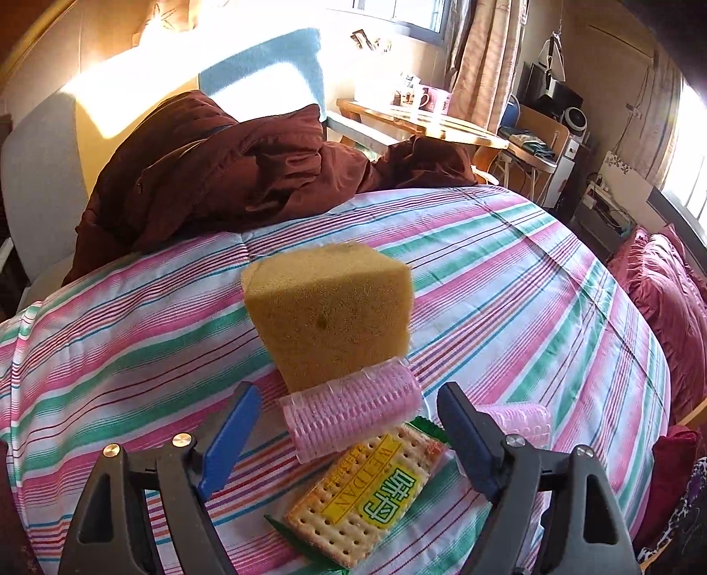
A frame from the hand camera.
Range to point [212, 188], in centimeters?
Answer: I'd estimate 19.5 centimeters.
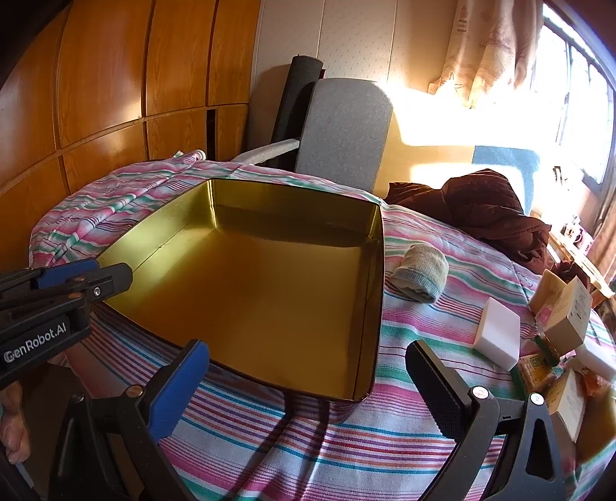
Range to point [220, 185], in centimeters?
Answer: I'd estimate 35.0 centimeters.
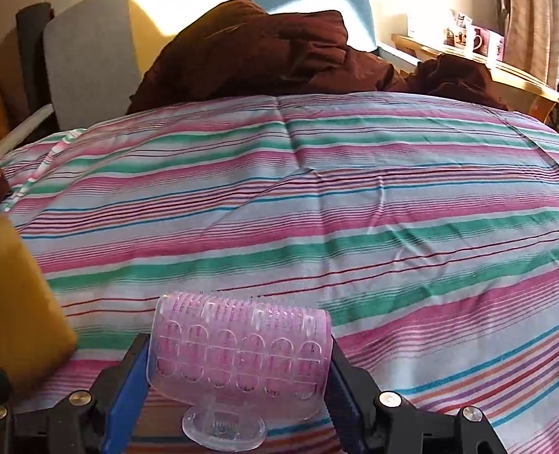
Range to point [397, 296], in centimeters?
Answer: I'd estimate 14.7 centimeters.
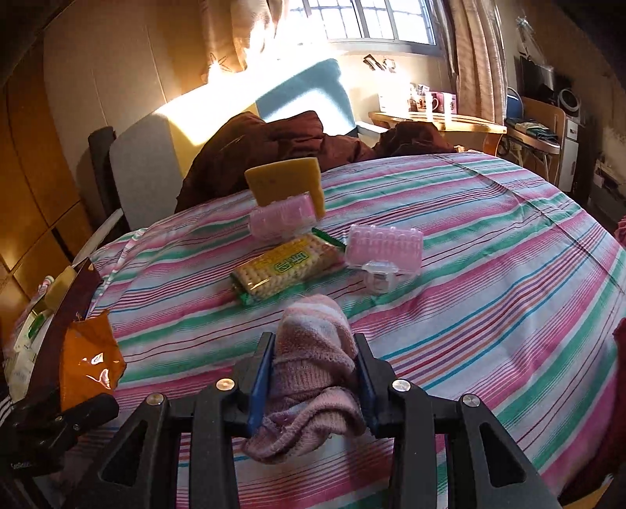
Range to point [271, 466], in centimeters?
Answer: I'd estimate 10.1 centimeters.
